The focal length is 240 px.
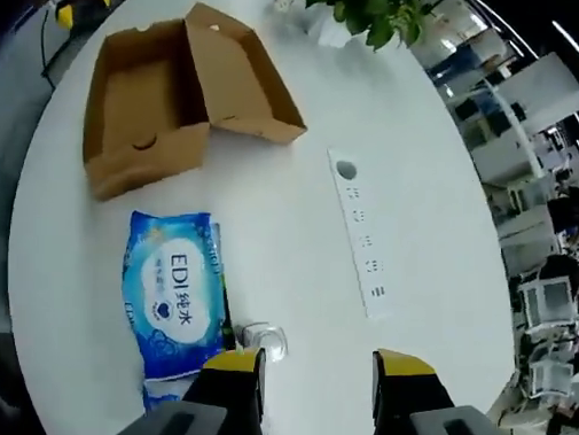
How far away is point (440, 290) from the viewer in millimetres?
408

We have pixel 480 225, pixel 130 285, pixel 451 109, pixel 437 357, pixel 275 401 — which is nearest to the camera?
pixel 130 285

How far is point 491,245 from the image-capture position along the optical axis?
1.822 ft

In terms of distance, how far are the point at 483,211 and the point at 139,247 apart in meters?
0.856

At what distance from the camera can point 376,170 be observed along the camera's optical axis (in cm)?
44.4

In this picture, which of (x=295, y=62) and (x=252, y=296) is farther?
(x=295, y=62)

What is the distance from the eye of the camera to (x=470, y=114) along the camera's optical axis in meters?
2.706

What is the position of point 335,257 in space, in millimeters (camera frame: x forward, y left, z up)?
(350, -67, -59)

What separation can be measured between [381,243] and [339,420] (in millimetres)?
298

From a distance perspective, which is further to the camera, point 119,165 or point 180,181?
point 180,181

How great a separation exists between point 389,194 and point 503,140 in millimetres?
2829

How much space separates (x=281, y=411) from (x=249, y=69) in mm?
552

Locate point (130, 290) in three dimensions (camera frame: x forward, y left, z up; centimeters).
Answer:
(21.5, 17.7, -7.4)

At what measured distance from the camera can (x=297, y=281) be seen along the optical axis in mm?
318

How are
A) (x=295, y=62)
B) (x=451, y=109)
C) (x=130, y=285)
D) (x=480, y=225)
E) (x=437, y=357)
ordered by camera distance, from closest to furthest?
(x=130, y=285) < (x=437, y=357) < (x=295, y=62) < (x=480, y=225) < (x=451, y=109)

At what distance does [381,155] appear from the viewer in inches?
18.32

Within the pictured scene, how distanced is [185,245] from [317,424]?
296 millimetres

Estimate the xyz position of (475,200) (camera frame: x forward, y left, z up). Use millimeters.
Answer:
(587, -564, 66)

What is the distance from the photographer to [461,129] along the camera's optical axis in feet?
9.184

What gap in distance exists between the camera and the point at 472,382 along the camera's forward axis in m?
0.362

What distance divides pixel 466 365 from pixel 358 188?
1.579 feet

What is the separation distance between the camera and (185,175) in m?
0.312

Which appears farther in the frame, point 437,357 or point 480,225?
point 480,225
